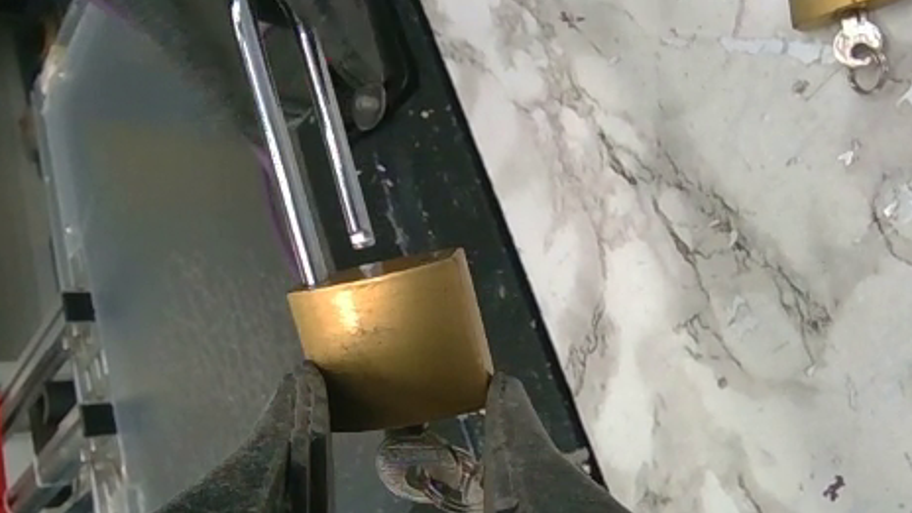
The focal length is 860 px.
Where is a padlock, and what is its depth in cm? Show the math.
Location: (388, 317)
Opposite edges: (303, 24), (418, 425)
Size in the image = √((418 - 303)² + (425 - 24)²) = 417 px
True size ≈ 7.0 cm
Depth = focal length × true size / size in the image = 860 × 7.0 / 417 = 14.4 cm
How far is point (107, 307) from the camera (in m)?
0.792
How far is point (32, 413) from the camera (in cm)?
93.5
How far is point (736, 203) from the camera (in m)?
0.316
